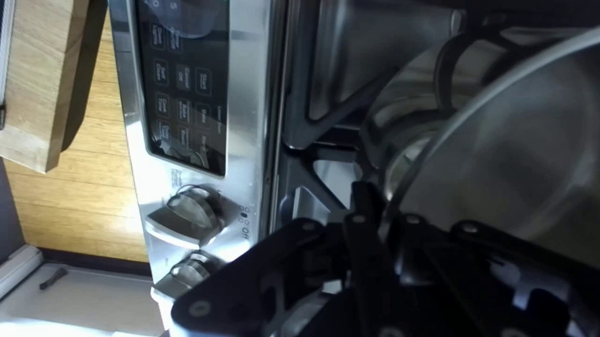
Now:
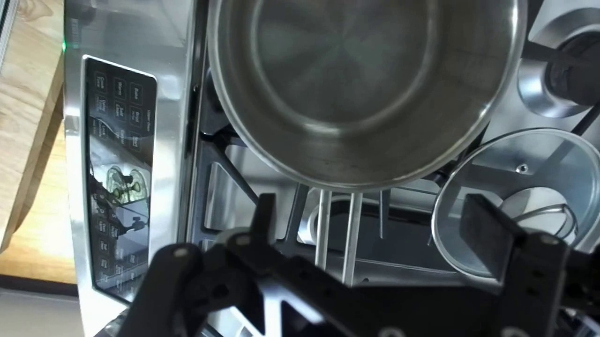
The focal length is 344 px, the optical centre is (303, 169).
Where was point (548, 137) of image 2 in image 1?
out of view
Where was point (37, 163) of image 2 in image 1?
[83, 45]
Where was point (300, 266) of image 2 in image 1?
on the gripper
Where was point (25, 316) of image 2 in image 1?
[91, 293]
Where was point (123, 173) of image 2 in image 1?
out of view
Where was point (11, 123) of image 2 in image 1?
out of view
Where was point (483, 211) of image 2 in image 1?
on the gripper
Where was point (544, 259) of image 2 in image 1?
on the gripper
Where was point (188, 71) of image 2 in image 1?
out of view
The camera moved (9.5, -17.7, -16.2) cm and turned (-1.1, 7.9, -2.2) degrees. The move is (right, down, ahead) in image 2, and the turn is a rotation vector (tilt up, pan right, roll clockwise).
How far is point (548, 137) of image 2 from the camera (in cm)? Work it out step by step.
Match in image 1: out of view, so can't triangulate
Depth ≈ 32.2 cm
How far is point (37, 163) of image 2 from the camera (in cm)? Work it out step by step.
Match in image 1: (83, 45)
Lens distortion: small
Without the rotation = (83, 45) rotated by (1.1, -7.9, 2.2) degrees = (13, 13)
Shift in y = 13 - 163 = -150 px
Pixels from centre = 13 - 169 = -156 px
Depth = (focal length × move down - pixels from centre × move ahead) / shift = (344 × (-17.7) - (-156) × (-16.2)) / (-150) = (-6088.8 - 2527.2) / (-150) = -8616 / (-150) = 57.4 cm
